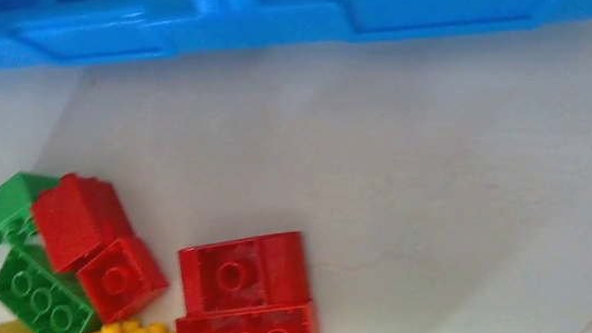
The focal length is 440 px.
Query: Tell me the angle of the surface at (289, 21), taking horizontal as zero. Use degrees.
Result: 90
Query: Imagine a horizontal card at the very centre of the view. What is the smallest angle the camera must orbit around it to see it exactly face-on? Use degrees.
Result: 16
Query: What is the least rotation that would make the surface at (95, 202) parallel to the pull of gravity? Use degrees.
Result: 4
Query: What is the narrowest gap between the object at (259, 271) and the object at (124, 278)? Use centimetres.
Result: 1.4
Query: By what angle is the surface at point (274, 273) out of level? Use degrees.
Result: 13
